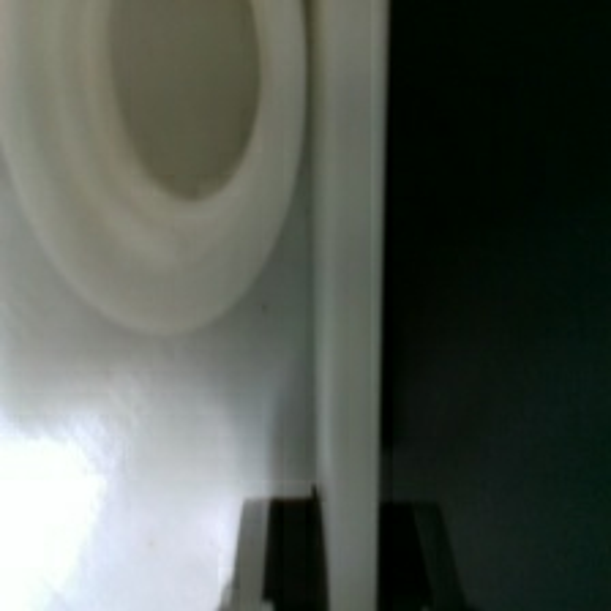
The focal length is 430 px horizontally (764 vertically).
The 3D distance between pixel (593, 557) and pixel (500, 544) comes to 0.03 m.
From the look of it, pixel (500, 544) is 0.11 m from the camera.
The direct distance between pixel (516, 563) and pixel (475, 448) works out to 0.02 m.
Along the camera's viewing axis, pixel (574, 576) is 0.11 m out.
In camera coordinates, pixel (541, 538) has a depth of 0.11 m.
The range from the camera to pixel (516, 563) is 0.11 m.
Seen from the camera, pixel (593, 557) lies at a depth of 0.11 m.
